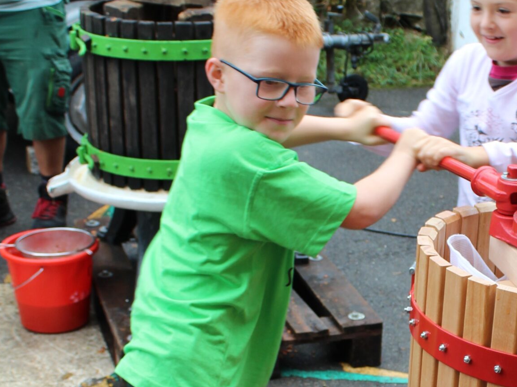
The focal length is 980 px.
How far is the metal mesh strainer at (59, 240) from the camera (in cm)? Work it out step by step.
Endpoints: (14, 245), (94, 239)
Physical span: about 35.2 cm
Span in the image = sqrt((94 - 14)^2 + (245 - 239)^2) = 80 px
Distance = focal length * physical span / span in the image = 980 * 35.2 / 80 = 431.2 cm
